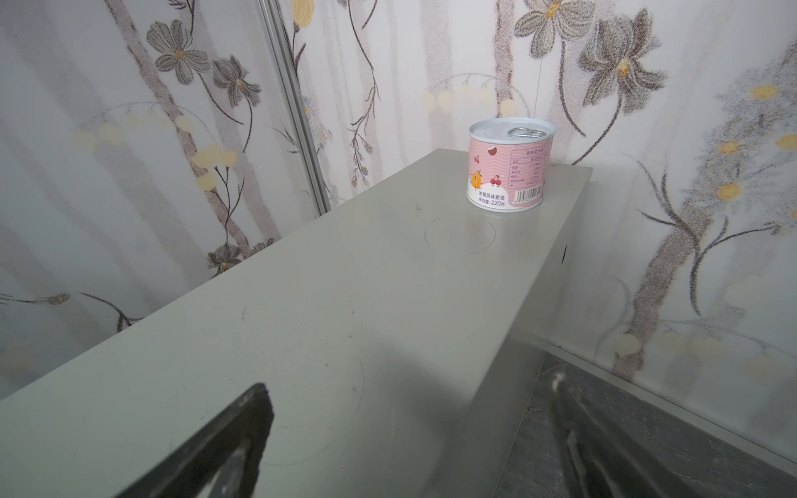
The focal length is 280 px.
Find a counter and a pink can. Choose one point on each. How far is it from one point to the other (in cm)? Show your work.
Counter: pixel (302, 302), depth ≈ 19.5 cm
Pink can: pixel (509, 172), depth ≈ 24.4 cm
Offset in the image plane ≈ 18.7 cm
Depth offset = 24.4 - 19.5 = 4.9 cm
Total distance = sqrt(offset in the image plane^2 + depth offset^2) = sqrt(18.7^2 + 4.9^2) = 19.3 cm
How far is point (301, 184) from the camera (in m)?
0.834
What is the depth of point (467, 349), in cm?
15.3
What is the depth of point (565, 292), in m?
0.511
